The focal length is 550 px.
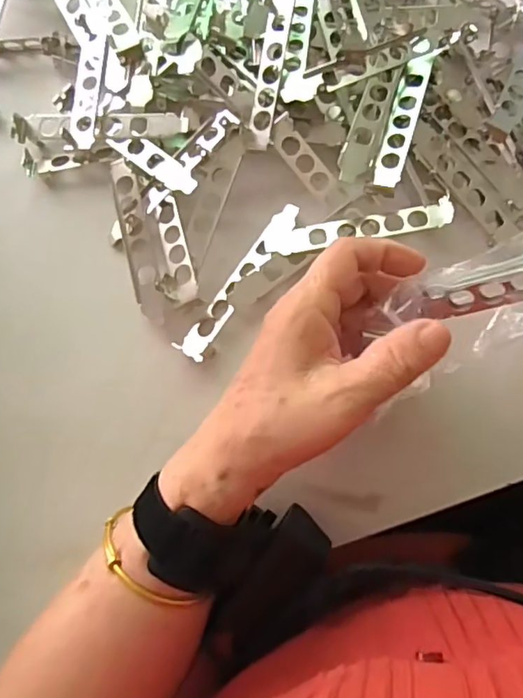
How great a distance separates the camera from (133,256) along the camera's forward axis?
36.4 cm

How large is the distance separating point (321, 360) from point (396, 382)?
3.8cm

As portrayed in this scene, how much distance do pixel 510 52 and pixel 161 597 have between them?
41.3cm

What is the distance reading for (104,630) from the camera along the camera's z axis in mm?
284

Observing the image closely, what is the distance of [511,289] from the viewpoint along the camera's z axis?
27.2 centimetres

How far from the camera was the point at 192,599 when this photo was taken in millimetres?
298

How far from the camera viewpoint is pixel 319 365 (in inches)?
10.61

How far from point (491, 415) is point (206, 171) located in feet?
0.792

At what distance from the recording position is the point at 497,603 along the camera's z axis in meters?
0.278

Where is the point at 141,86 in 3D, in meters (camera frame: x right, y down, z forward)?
(-0.083, -0.182, 0.368)

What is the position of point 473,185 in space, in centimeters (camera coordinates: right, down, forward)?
(14.2, -10.9, 35.3)

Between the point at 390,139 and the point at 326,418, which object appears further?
the point at 390,139

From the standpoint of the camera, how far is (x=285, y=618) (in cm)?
31.2

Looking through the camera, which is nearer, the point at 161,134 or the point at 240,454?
the point at 240,454

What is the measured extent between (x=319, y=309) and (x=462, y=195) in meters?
0.157

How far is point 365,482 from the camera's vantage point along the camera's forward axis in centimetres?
35.0

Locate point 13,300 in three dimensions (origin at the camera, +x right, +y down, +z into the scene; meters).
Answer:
(-0.173, -0.035, 0.393)

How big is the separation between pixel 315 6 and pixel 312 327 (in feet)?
0.797

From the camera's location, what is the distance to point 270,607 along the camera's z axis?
30.9 centimetres

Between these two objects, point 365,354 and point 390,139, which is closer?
point 365,354

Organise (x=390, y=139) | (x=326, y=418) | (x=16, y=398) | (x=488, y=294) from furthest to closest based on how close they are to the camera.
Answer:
(x=16, y=398)
(x=390, y=139)
(x=488, y=294)
(x=326, y=418)

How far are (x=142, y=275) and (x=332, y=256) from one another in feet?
0.457

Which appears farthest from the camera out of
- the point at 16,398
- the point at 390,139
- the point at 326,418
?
the point at 16,398
